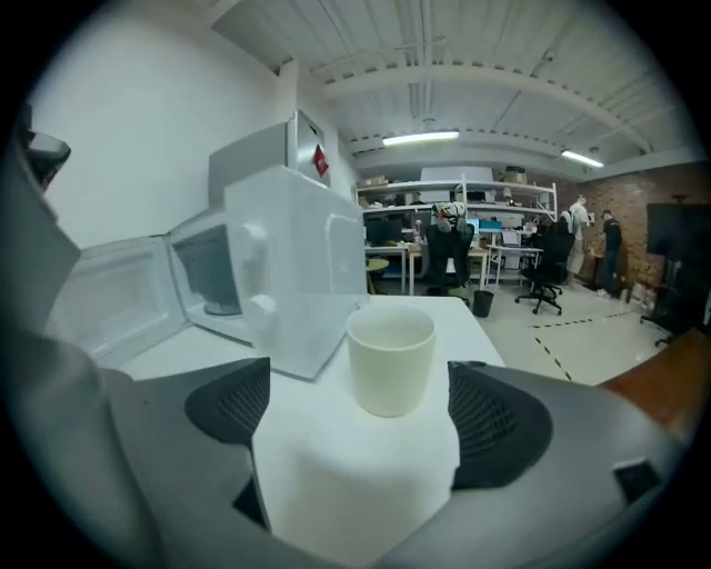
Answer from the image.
Which is nearer in depth, point 417,238 or point 376,163?
Answer: point 417,238
Is point 386,237 nearer to the point the photo was taken from than point 447,211? Write 1 for yes and 0 for no.
Answer: 0
please estimate depth for point 483,159
Answer: 8.5 feet
